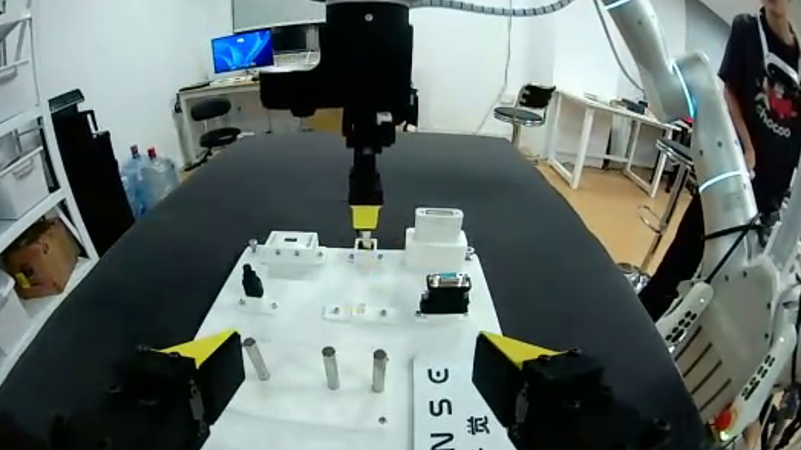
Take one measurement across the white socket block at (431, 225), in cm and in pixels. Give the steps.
Physical size ~ 4.4 cm
Opposite edges: (415, 225), (461, 225)
Apparent size = 461 - 415 = 46 px
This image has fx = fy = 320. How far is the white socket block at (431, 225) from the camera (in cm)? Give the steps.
Distance from the camera = focal length * physical size / apparent size = 320 * 4.4 / 46 = 30.6 cm
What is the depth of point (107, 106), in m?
1.598
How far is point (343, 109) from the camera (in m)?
0.216
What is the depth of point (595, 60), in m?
1.889
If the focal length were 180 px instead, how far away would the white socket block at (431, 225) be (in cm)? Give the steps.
Distance from the camera = focal length * physical size / apparent size = 180 * 4.4 / 46 = 17.2 cm
